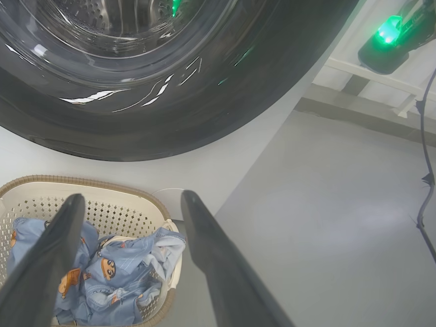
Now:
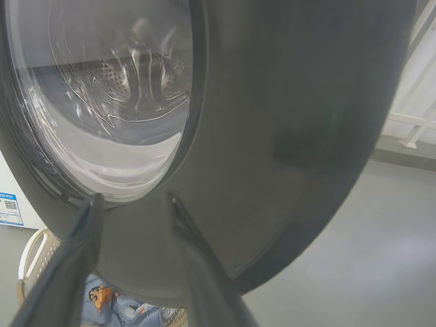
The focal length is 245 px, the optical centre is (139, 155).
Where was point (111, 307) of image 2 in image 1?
[78, 290]
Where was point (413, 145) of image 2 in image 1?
[404, 114]
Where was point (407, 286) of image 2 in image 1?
[390, 259]
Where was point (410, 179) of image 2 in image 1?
[396, 149]
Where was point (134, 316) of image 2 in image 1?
[105, 303]
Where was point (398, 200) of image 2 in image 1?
[384, 169]
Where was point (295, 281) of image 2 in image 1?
[282, 253]
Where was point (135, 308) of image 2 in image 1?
[106, 294]
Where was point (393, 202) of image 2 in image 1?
[379, 172]
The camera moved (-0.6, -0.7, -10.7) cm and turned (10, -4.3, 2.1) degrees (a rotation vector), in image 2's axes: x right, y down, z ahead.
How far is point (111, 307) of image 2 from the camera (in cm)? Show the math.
In image 1: (78, 290)
Lens distortion: small
With the camera's turn undone = (78, 290) rotated by (-10, 4.3, -2.1) degrees = (97, 352)
Parallax in y = 352 - 307 = 45 px
Pixels from centre = 352 - 155 = 197 px
Depth = (focal length * move down - pixels from centre * move ahead) / parallax = (245 * (-0.7) - 197 * (-10.7)) / 45 = (-171.5 - (-2107.9)) / 45 = 1936.4 / 45 = 43.0 cm
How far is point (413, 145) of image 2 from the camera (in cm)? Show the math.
In image 1: (404, 114)
Lens distortion: too large to triangulate
Estimated depth ~ 122.9 cm
